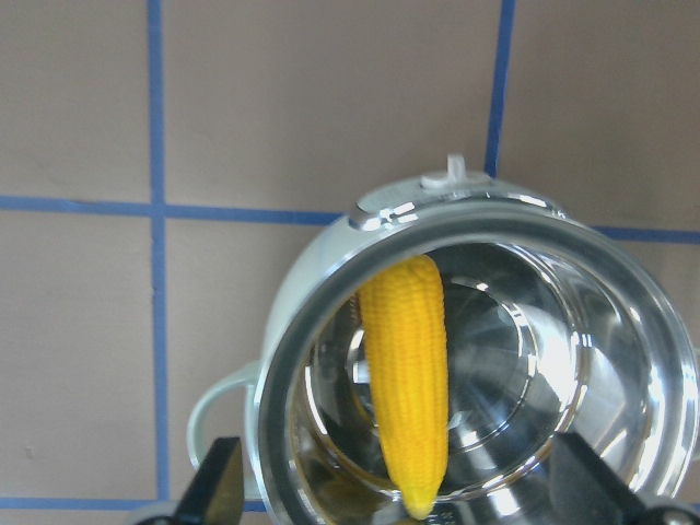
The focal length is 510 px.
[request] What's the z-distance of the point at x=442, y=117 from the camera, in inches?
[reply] 14.2 in.
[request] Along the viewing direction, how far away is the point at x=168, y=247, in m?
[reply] Roughly 0.367 m.
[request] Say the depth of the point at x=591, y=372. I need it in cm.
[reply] Depth: 32.9 cm.
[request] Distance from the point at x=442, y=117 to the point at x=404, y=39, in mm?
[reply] ~59 mm
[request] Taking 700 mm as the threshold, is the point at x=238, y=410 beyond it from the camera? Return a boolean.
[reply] false
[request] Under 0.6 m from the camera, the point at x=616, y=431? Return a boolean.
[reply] true
